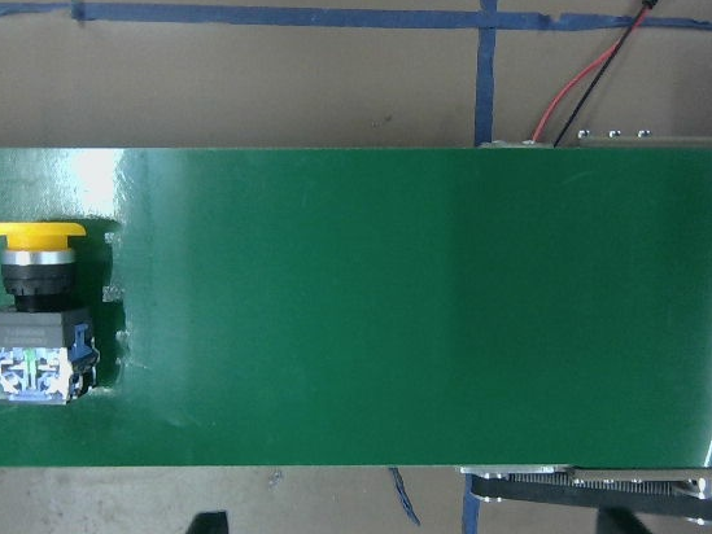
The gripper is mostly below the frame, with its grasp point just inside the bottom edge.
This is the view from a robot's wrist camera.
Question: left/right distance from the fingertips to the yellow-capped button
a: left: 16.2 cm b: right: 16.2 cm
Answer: a: left: 16.2 cm

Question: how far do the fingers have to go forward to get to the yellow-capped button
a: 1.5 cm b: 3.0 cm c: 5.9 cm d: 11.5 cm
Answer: d: 11.5 cm

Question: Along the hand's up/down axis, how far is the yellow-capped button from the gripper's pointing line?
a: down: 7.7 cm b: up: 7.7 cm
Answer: b: up: 7.7 cm

